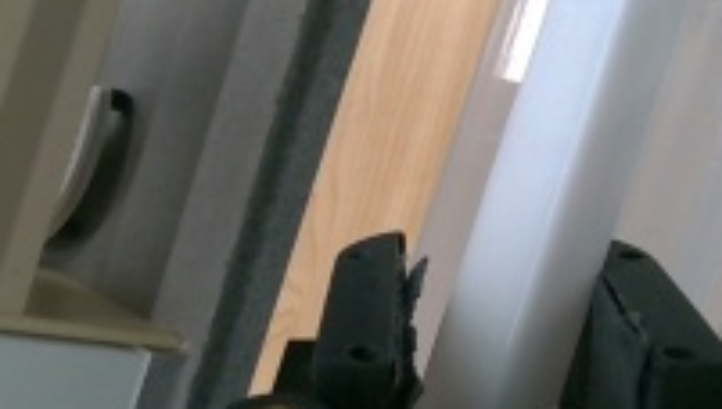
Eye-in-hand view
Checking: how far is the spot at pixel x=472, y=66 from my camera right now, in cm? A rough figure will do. Close to 44 centimeters.
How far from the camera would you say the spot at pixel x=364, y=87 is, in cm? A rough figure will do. I'd estimate 49 centimeters.
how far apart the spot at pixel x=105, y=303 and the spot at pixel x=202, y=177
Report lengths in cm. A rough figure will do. Estimated: 36 centimeters.
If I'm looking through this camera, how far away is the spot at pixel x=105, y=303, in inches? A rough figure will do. I'd estimate 67 inches.
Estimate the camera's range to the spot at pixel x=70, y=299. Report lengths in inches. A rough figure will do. That's 65 inches.
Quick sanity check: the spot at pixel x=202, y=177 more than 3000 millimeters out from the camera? no
